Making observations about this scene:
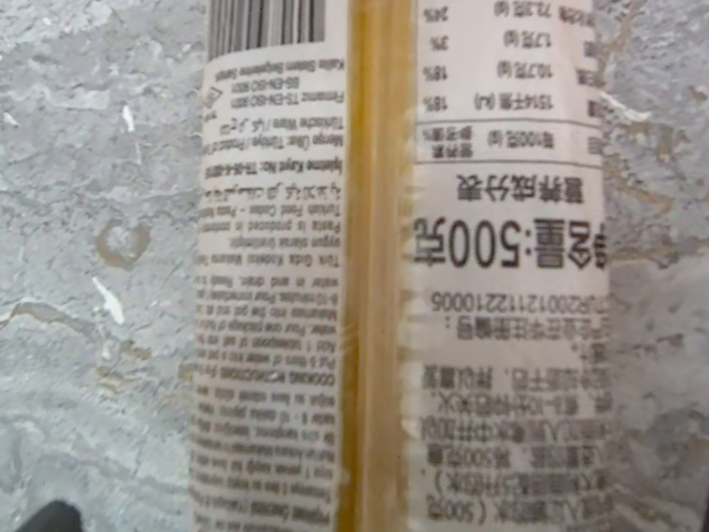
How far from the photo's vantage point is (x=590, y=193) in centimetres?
10.9

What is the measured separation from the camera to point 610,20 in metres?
0.129

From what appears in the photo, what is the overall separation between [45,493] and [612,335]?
13.5 centimetres

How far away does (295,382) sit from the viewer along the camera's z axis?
0.392 ft

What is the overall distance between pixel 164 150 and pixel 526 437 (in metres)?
0.103

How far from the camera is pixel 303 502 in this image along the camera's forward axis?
0.387 ft

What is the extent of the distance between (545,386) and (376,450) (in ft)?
0.102

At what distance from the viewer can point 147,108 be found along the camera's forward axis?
0.511 feet

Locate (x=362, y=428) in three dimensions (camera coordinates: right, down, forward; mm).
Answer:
(2, 26, 116)

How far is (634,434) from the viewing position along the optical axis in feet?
0.421

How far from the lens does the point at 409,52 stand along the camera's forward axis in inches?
4.54

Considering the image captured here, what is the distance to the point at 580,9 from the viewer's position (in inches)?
4.31

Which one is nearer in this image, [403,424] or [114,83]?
[403,424]

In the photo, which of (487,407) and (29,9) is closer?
(487,407)

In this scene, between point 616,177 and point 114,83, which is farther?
point 114,83

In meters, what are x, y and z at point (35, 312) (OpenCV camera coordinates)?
(-0.079, 0.010, 0.162)

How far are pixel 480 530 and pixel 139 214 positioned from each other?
10.2cm

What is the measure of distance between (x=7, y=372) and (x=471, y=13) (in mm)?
137

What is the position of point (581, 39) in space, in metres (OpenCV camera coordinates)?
(0.042, -0.039, 0.110)

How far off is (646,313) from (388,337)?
0.055 meters

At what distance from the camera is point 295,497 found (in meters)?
0.118
